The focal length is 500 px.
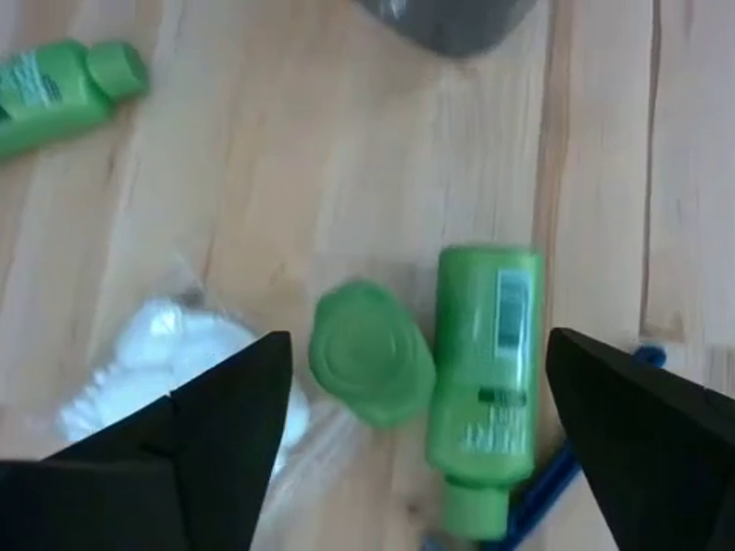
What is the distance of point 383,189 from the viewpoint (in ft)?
0.68

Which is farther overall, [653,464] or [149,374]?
[149,374]

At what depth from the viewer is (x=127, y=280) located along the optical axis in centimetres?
21.4

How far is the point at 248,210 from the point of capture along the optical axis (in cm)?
21.3

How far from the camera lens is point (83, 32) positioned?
0.778 ft

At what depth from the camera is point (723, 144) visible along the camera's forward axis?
19.3cm

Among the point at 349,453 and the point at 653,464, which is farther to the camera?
the point at 349,453

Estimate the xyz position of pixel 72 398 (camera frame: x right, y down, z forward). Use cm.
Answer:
(-12.1, 5.1, 20.8)

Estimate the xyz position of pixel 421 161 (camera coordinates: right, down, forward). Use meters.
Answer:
(0.023, -0.048, 0.207)

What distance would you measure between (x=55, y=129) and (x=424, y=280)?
0.17m

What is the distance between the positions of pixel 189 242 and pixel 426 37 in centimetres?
13.4

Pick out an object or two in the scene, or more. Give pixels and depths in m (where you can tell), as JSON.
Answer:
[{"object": "blue stick", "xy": [567, 462]}, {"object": "upright green bottle", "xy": [369, 351], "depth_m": 0.104}]

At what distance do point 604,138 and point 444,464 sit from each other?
0.468ft

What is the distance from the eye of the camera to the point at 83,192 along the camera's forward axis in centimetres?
22.4

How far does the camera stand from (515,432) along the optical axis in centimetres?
16.2

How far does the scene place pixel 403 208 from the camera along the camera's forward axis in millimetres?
205

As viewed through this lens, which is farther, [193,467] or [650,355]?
[650,355]

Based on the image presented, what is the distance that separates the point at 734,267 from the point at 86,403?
0.815ft
